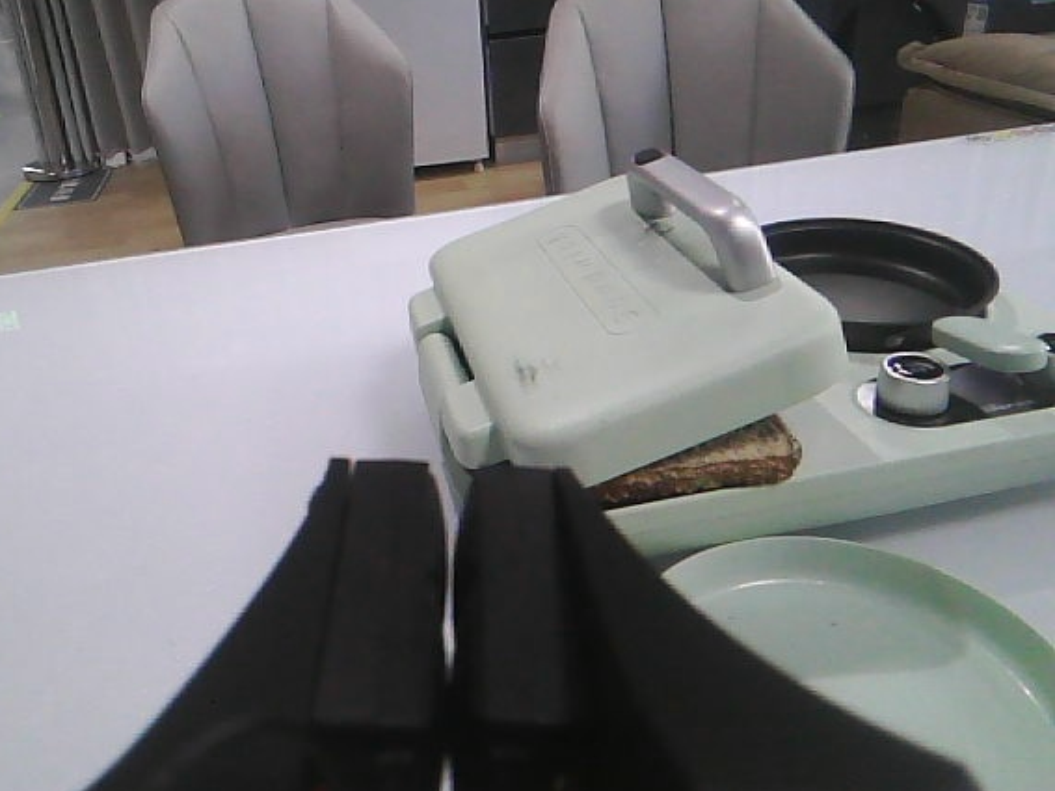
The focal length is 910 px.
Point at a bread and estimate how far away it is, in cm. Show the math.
Pixel: (760, 453)
Opposite edges: (624, 505), (796, 441)
Size in pixels = √((796 - 624)² + (505 - 441)²) = 184 px
Actual size ≈ 8.5 cm
Depth = focal length · actual size / size in pixels = 910 · 8.5 / 184 = 42.0 cm
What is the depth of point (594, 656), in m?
0.080
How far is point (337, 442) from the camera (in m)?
0.592
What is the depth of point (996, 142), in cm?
101.8
